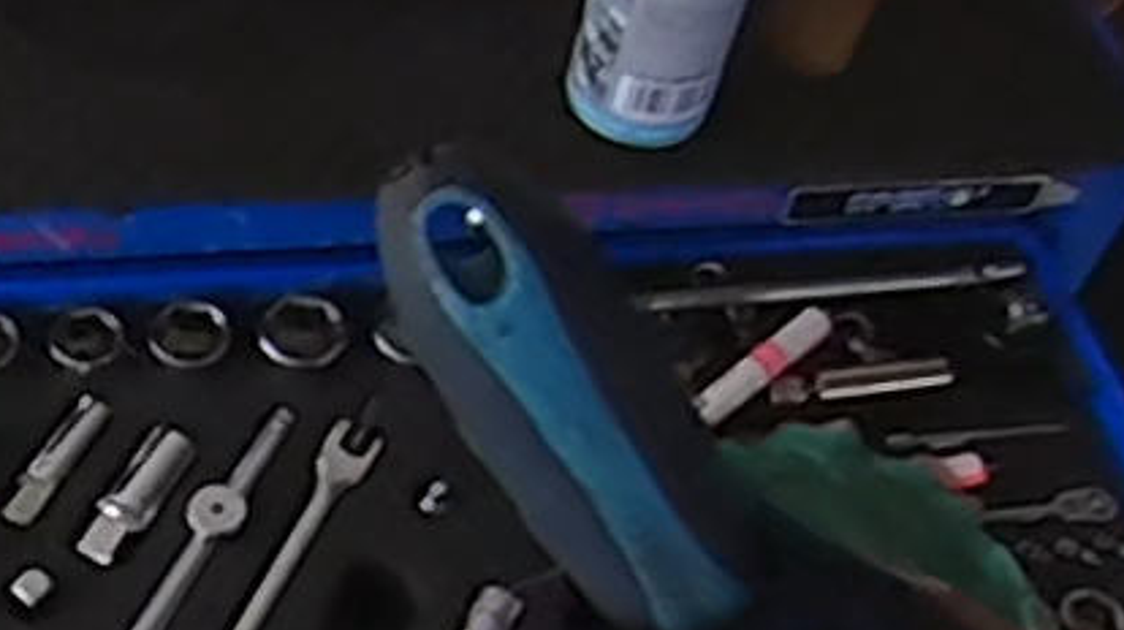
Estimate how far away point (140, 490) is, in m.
0.67
